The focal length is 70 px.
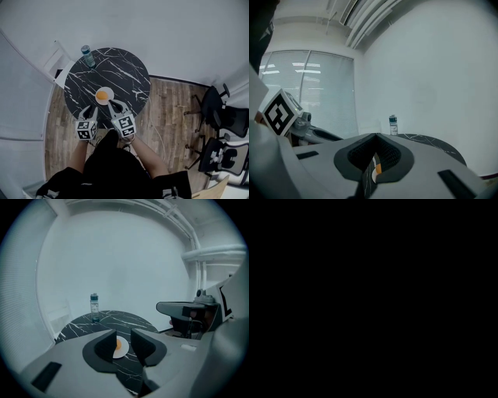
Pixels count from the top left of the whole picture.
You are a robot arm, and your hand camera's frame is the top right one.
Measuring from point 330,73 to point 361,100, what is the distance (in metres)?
0.927

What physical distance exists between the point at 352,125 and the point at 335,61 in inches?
59.14

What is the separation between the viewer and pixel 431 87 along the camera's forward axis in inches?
21.46

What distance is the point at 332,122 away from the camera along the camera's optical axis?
113.9 centimetres

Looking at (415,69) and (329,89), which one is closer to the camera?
(415,69)

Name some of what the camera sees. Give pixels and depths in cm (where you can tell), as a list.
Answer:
- bottle (393,124): 53.2 cm
- food (377,168)

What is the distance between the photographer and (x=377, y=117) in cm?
123.6

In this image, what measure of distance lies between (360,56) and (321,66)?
106.4 centimetres

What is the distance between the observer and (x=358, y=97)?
148.5 cm

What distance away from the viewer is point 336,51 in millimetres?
1315

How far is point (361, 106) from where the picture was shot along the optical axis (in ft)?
4.862

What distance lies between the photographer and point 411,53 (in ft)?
2.239

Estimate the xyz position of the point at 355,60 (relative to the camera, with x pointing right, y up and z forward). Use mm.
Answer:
(-487, 1027, 1588)

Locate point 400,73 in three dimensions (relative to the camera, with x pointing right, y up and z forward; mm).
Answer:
(382, 374, 838)

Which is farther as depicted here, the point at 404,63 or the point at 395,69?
the point at 395,69

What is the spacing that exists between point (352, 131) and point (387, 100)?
1.018 meters

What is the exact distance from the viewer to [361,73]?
1624 mm
